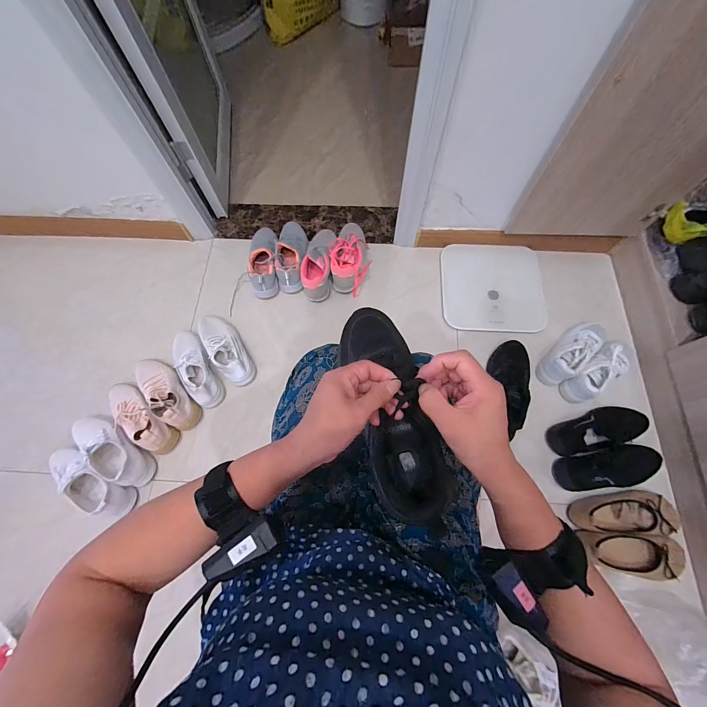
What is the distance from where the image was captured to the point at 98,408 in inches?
37.30

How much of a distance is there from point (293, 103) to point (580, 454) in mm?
1673

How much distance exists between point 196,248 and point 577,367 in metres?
1.220

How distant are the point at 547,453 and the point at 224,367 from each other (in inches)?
35.21

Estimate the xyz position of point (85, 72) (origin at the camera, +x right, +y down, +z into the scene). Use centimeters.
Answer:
(-52.5, -55.1, 61.6)

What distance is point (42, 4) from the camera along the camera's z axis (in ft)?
1.719

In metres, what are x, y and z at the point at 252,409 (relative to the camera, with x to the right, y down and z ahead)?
(-0.281, 0.154, 0.872)

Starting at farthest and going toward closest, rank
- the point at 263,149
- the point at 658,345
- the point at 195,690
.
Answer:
the point at 263,149 > the point at 658,345 > the point at 195,690

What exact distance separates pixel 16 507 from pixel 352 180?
4.678ft

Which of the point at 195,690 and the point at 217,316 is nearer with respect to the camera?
the point at 195,690

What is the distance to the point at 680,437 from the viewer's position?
76.5 cm

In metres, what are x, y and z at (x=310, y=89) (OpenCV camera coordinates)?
(-0.192, -1.166, 1.387)

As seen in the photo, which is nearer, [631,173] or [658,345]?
[631,173]

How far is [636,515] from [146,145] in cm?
146.2

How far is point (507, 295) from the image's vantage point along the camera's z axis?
3.076ft

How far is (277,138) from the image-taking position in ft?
4.197

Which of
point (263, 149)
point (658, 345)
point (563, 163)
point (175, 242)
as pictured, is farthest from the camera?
point (263, 149)

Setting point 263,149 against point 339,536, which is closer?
point 339,536

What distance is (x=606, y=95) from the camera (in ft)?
1.896

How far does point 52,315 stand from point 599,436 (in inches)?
64.88

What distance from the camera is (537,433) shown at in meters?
0.828

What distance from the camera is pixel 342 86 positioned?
1.377 meters

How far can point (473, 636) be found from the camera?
271 millimetres
